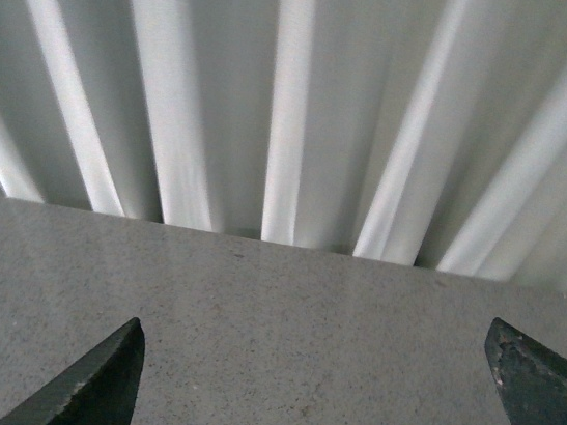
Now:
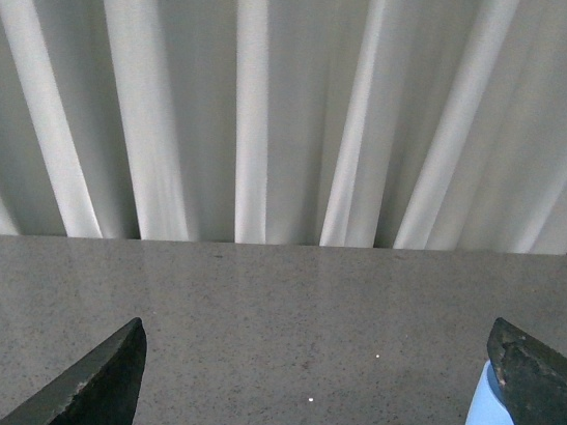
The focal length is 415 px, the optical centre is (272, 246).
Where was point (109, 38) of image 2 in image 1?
[130, 9]
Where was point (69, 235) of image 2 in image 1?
[93, 210]
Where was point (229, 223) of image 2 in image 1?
[258, 214]
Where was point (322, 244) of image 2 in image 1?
[356, 254]
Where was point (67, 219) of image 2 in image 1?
[91, 194]
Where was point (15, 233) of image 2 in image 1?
[40, 201]
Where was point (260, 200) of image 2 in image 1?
[290, 202]
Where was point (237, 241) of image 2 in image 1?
[263, 238]
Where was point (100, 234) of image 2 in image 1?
[122, 213]
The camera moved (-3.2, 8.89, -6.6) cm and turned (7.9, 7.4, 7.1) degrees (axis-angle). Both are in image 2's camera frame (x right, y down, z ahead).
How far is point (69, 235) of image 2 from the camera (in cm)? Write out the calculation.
Match in image 1: (93, 210)
Lens distortion: small
Corrected for the turn = (93, 210) rotated by (-7.9, -7.4, -7.1) degrees = (25, 294)
Disparity in y = 294 - 235 = 59 px
Pixels from centre = 294 - 246 = 48 px
Depth = (focal length * move down - pixels from centre * move ahead) / disparity = (415 * 8.89 - 48 * (-6.6)) / 59 = (3689.35 - (-316.8)) / 59 = 4006.15 / 59 = 67.9 cm
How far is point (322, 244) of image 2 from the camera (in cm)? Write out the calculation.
Match in image 1: (356, 254)
Lens distortion: small
Corrected for the turn = (356, 254) rotated by (-7.9, -7.4, -7.1) degrees = (306, 304)
Disparity in y = 304 - 244 = 60 px
Pixels from centre = 304 - 246 = 58 px
Depth = (focal length * move down - pixels from centre * move ahead) / disparity = (415 * 8.89 - 58 * (-6.6)) / 60 = (3689.35 - (-382.8)) / 60 = 4072.15 / 60 = 67.9 cm
